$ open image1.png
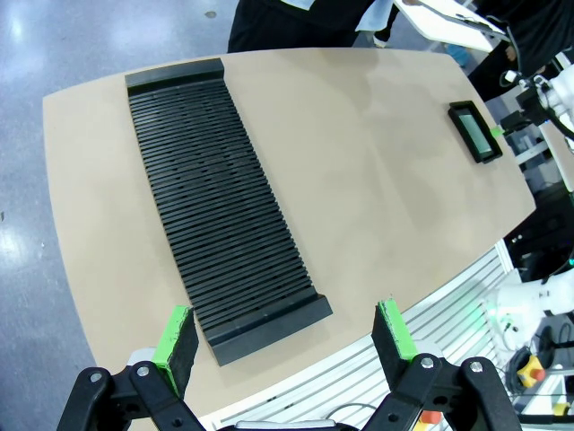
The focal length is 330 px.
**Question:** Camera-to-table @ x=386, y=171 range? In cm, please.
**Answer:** 63.9 centimeters

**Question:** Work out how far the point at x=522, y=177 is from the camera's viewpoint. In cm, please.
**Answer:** 85.1 centimeters

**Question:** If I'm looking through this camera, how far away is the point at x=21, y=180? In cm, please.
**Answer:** 115.7 centimeters

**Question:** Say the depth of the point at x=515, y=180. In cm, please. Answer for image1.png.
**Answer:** 82.7 centimeters

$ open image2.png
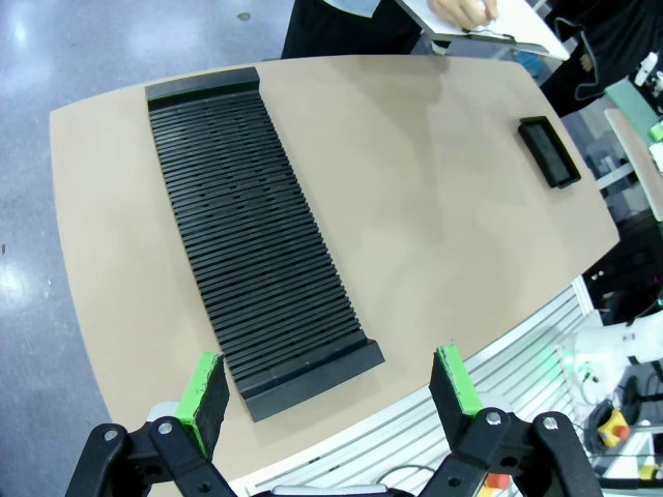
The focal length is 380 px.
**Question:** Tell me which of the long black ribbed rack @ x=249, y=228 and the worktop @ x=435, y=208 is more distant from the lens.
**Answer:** The worktop

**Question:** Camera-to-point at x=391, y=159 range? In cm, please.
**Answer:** 62.5 centimeters

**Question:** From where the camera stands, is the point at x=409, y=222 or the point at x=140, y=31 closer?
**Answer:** The point at x=409, y=222

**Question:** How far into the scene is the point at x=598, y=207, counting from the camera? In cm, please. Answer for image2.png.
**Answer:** 83.3 centimeters

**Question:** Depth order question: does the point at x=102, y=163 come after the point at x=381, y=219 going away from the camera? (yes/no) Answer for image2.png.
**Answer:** No

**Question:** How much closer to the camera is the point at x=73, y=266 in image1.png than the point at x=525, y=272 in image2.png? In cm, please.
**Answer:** 25.6 centimeters

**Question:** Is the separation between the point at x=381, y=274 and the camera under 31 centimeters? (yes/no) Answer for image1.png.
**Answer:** No

